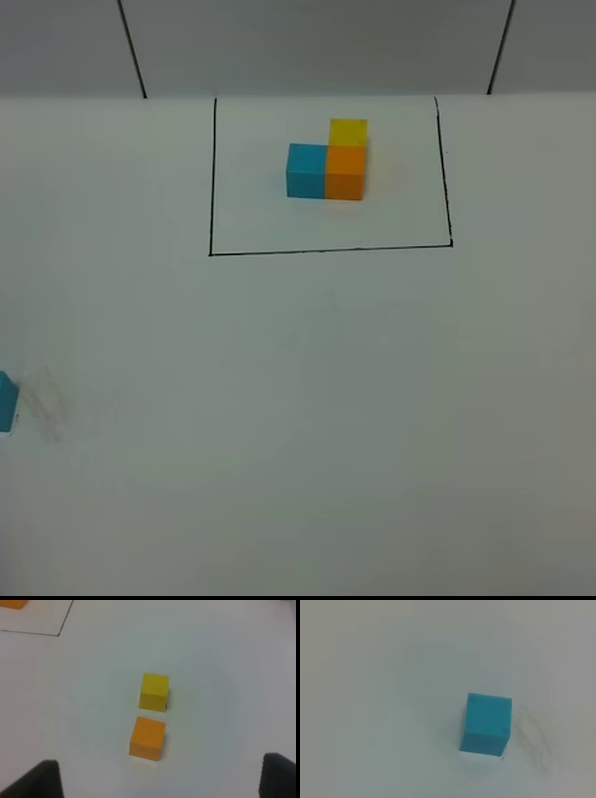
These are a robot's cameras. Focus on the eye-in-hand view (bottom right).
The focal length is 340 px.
how wide the blue cube at column 485, row 722 is? (in metres)
Answer:
0.047 meters
From the camera, how far is the blue cube at column 485, row 722? (in metres)
Answer:
0.335 meters
